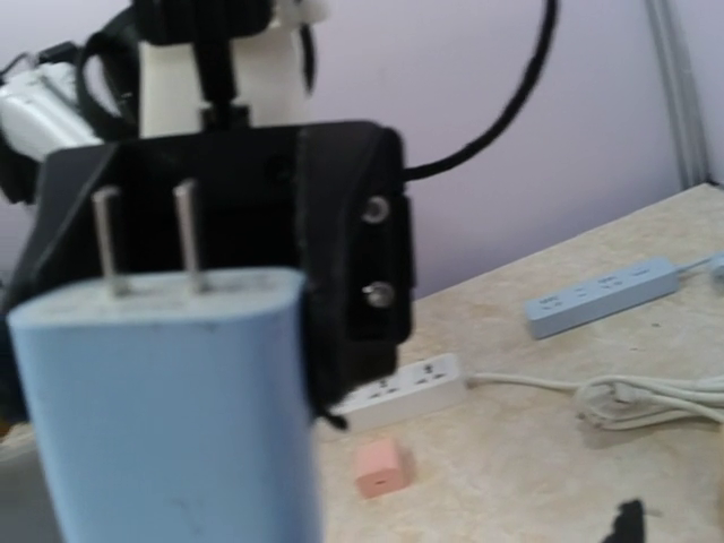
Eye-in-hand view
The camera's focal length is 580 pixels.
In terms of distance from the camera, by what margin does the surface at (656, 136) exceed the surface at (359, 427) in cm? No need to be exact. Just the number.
22
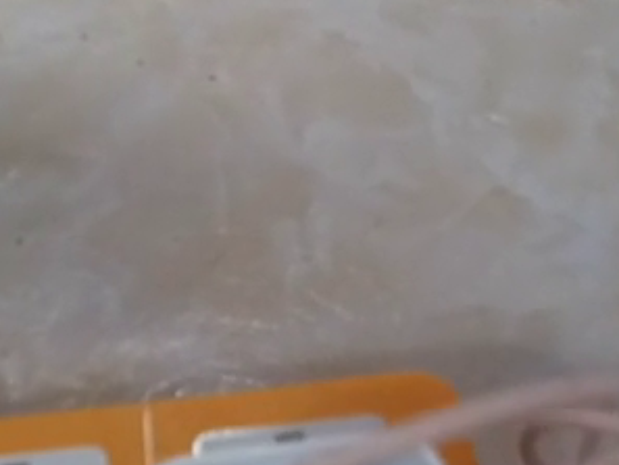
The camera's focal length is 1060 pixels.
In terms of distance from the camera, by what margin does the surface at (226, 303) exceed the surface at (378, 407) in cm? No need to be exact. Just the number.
4
